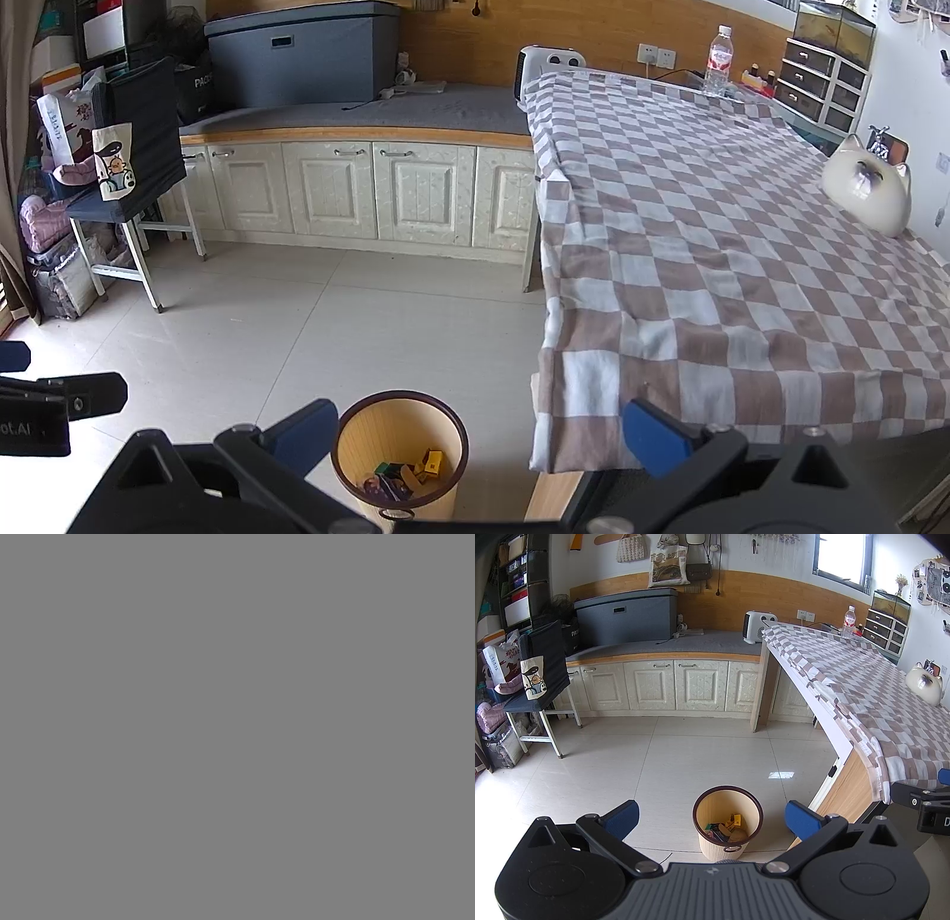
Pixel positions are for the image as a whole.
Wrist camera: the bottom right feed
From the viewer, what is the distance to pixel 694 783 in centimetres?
113.7

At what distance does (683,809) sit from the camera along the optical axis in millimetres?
1013

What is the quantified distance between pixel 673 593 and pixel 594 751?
117.4 centimetres

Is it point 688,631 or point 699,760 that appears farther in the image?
point 688,631

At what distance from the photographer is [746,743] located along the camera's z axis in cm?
139.1

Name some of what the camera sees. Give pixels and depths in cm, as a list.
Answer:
- cluttered stool (539, 688): 87.5 cm
- beige ribbed waste bin (728, 844): 64.4 cm

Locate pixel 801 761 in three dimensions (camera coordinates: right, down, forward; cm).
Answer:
(54.8, 6.5, 128.6)

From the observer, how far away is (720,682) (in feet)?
4.55

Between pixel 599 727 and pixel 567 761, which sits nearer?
pixel 567 761

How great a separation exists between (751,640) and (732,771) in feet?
2.89

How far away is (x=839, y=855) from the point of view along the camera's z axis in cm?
6.0

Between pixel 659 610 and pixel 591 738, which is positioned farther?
pixel 591 738

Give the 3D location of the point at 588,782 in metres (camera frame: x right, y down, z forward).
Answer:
(-0.691, 0.177, 1.094)

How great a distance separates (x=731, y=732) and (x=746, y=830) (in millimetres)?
760

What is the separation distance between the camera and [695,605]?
1.48 metres

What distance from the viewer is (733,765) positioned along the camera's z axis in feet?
4.07

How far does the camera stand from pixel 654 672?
1.33m

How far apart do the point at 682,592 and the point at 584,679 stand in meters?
1.00
